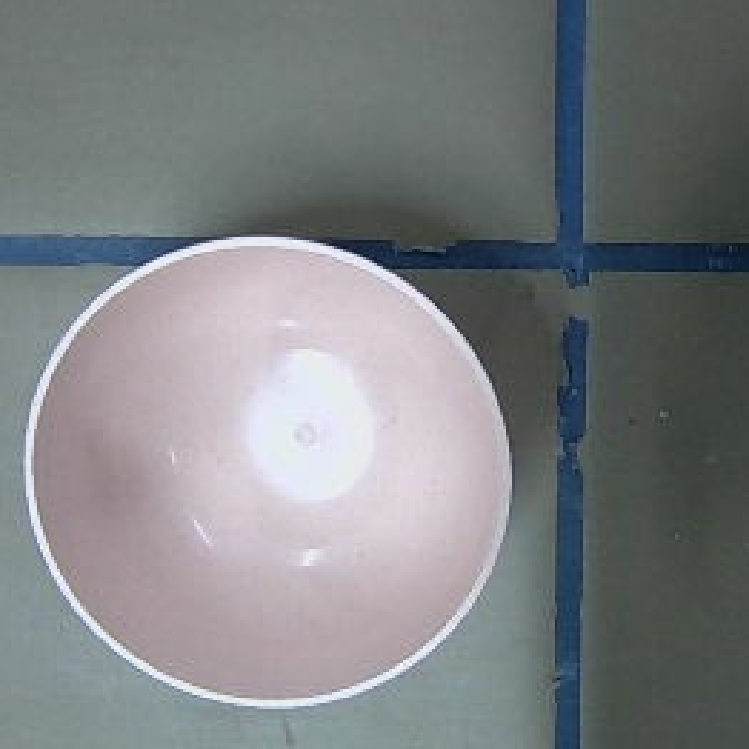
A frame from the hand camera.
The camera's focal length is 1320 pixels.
please estimate depth for the pink bowl at (267, 461)
(in m)
0.465 metres
Looking at the picture, what's the actual width of the pink bowl at (267, 461) in m?
0.148 metres
